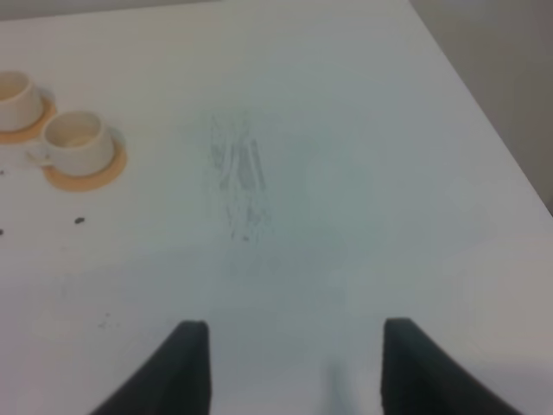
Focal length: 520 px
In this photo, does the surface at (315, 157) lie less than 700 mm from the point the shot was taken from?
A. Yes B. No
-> A
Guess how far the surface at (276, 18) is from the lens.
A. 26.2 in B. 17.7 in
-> A
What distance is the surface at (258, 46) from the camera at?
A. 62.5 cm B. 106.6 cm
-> A
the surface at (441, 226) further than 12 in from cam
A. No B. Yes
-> B
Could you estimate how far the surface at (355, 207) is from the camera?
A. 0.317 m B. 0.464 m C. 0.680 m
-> B
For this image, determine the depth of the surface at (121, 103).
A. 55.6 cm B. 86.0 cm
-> A
